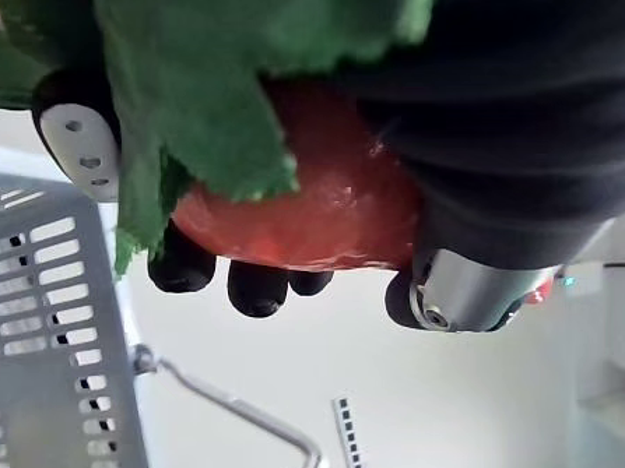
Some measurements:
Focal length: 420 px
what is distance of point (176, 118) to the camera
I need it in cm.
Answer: 7.8 cm
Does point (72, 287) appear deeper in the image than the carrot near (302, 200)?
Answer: yes
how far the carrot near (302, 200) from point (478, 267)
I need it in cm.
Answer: 4.0 cm
